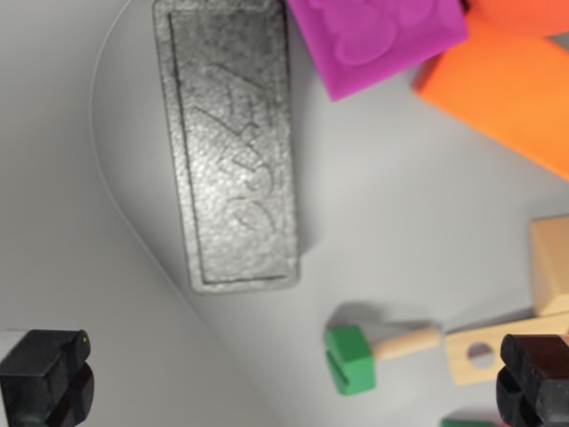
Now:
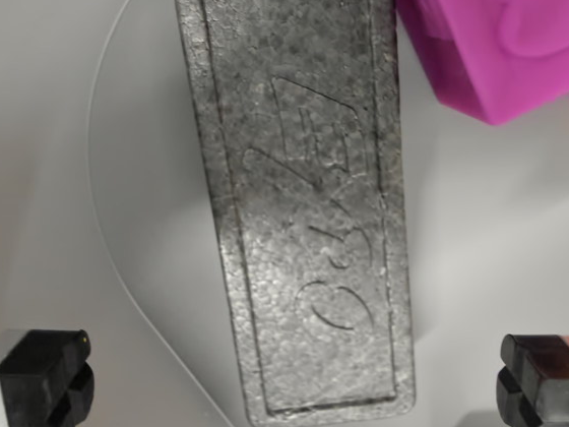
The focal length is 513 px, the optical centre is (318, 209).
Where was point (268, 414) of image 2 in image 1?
[204, 283]
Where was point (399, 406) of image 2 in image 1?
[290, 281]
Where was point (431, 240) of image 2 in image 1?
[319, 179]
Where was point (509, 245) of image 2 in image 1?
[370, 184]
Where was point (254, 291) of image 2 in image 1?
[197, 201]
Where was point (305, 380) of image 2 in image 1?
[229, 263]
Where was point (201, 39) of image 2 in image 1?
[168, 38]
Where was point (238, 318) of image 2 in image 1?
[185, 218]
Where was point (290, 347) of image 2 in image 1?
[220, 240]
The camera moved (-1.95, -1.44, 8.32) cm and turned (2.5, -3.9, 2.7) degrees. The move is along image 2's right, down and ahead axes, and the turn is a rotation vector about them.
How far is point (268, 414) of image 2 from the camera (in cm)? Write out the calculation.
Match in image 1: (204, 283)
Lens distortion: small
Without the rotation = (204, 283) rotated by (-2.5, 3.9, -2.7) degrees = (244, 309)
Shift in y = 309 - 414 = -105 px
Pixels from centre = 309 - 209 = 100 px
Depth = (focal length · move down - pixels from centre · move ahead) / shift = (513 · (-1.44) - 100 · 8.32) / (-105) = (-738.72 - 832) / (-105) = -1570.72 / (-105) = 15.0 cm
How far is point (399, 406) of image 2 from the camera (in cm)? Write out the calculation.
Match in image 1: (290, 281)
Lens distortion: small
Without the rotation = (290, 281) rotated by (-2.5, 3.9, -2.7) degrees = (329, 304)
Shift in y = 304 - 406 = -102 px
Pixels from centre = 304 - 209 = 95 px
Depth = (focal length · move down - pixels from centre · move ahead) / shift = (513 · (-1.44) - 95 · 8.32) / (-102) = (-738.72 - 790.4) / (-102) = -1529.12 / (-102) = 15.0 cm
